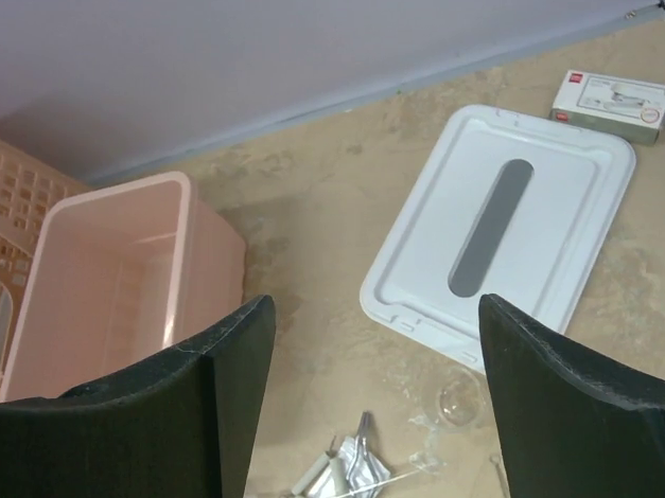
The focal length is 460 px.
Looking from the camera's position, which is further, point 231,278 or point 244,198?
point 244,198

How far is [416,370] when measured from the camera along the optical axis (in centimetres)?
47.8

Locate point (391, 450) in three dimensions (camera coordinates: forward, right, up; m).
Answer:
(0.460, 0.061, -0.205)

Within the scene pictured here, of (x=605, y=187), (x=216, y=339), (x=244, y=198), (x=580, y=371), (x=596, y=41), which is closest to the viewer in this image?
(x=580, y=371)

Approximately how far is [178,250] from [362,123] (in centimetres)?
30.0

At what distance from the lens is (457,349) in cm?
45.6

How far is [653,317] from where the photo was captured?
0.402m

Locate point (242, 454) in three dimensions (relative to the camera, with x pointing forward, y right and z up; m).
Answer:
(0.117, -0.022, -0.051)

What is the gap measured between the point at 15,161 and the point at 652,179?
2.426 feet

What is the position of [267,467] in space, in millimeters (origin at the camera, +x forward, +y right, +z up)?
(508, -70, -240)

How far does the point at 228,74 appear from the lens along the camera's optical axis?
62.0 centimetres

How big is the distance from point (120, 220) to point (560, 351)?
591mm

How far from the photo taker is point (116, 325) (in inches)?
24.52

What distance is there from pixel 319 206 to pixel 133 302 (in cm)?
28.8

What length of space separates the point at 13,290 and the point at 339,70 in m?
0.517

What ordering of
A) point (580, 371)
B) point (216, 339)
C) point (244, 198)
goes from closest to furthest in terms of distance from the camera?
point (580, 371) → point (216, 339) → point (244, 198)

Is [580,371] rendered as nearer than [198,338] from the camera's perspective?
Yes

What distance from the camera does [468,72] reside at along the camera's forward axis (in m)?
0.588

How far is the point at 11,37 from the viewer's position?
1.862ft

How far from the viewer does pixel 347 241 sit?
569mm

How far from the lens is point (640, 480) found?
56 millimetres

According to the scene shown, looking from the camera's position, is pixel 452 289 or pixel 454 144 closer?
pixel 452 289

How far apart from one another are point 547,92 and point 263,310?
52.4 centimetres
